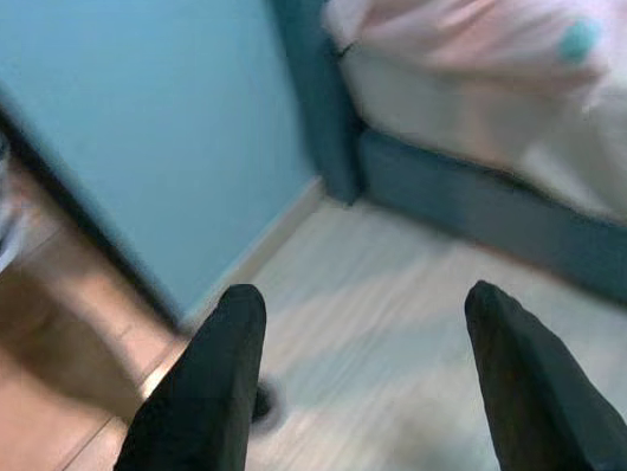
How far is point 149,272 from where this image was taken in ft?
2.611

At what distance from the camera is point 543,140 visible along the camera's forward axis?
0.640 meters

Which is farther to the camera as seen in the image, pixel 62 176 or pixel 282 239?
pixel 282 239

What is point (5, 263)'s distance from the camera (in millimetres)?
349

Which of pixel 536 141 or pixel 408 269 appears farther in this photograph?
pixel 408 269

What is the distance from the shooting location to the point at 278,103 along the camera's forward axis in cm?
86.3

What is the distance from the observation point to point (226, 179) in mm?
836

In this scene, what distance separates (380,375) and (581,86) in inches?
21.25

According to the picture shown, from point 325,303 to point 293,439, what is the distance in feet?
0.822

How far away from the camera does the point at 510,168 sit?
2.361ft

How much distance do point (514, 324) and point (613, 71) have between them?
0.598 m

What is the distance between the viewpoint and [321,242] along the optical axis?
101.8cm

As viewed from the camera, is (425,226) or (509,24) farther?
(425,226)

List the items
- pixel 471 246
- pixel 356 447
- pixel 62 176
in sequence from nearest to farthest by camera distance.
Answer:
pixel 62 176, pixel 356 447, pixel 471 246

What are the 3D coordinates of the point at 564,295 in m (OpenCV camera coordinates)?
(0.450, 0.107, 0.849)

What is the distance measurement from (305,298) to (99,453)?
17.48 inches

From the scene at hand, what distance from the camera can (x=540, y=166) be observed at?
0.674 meters

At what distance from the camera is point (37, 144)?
589 mm

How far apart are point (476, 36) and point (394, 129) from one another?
0.274 metres

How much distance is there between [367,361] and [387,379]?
0.047 meters

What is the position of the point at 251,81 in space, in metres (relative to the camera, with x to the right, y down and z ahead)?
(-0.104, -0.258, 0.804)

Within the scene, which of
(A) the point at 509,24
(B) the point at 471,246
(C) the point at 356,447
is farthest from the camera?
(B) the point at 471,246

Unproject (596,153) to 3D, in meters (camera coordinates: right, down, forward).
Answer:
(0.365, -0.106, 0.605)
